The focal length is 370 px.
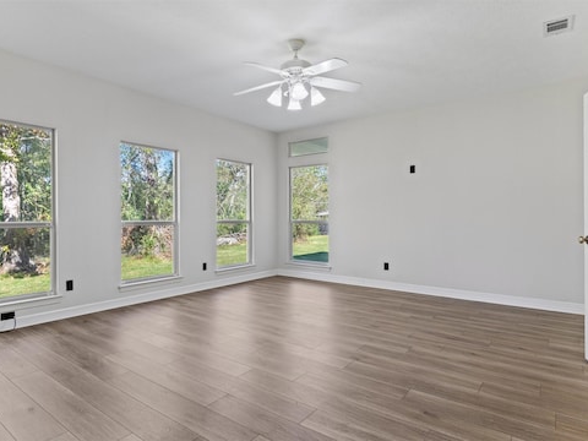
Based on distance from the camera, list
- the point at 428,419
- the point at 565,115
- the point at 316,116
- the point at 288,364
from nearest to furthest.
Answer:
the point at 428,419 < the point at 288,364 < the point at 565,115 < the point at 316,116

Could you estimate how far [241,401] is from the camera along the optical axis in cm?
217

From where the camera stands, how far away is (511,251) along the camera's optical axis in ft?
15.9

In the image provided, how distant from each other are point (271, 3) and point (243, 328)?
2834 mm

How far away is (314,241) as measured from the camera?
666 centimetres

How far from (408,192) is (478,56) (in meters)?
2.18

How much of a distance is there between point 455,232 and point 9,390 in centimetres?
513

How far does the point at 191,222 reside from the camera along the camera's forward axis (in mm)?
5279

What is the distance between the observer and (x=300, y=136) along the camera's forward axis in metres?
6.65

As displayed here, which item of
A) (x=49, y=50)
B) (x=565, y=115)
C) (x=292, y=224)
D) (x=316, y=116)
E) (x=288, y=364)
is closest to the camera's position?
(x=288, y=364)

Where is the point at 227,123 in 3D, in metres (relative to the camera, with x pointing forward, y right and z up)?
(5.89, -1.10, 1.58)

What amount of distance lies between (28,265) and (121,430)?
2.65 metres

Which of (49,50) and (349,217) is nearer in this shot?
(49,50)

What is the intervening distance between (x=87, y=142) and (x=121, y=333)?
220cm

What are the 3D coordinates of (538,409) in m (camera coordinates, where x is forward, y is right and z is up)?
(2.19, 1.38, -1.08)

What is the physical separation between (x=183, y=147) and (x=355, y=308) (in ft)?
10.6

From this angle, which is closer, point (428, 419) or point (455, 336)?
point (428, 419)

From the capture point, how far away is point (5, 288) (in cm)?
346

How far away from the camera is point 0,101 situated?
333cm

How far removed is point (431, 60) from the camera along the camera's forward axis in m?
3.83

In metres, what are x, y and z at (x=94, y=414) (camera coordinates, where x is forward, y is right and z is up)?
(1.97, -1.12, -1.09)

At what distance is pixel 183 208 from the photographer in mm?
5147

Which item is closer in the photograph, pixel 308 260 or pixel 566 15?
pixel 566 15
